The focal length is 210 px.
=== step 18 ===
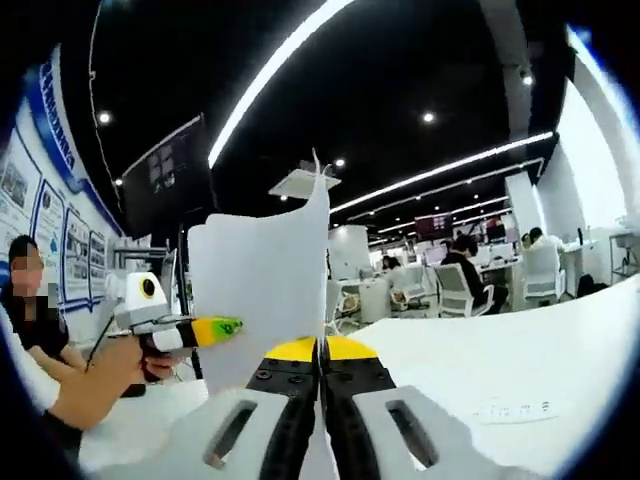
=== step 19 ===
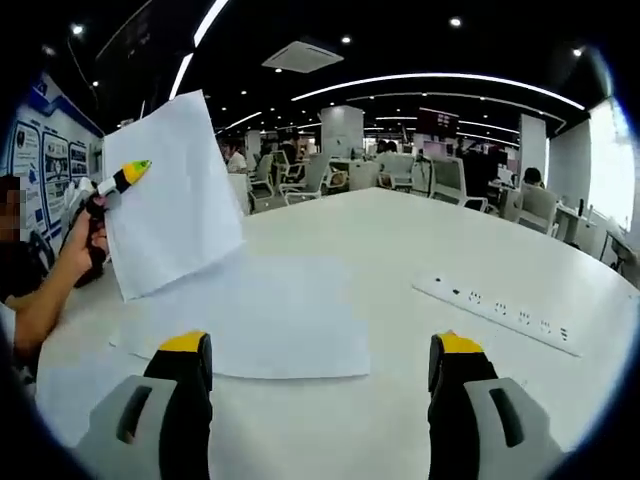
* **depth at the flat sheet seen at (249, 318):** 0.21m
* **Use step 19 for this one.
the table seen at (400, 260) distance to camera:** 0.32m
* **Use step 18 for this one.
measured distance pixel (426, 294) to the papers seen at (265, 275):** 3.68m
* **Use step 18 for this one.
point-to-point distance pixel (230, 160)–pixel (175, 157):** 2.78m
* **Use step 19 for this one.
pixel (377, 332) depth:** 0.19m
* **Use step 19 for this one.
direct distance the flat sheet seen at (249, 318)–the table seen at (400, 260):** 0.24m
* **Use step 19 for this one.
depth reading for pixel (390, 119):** 4.69m
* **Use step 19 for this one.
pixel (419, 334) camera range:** 0.18m
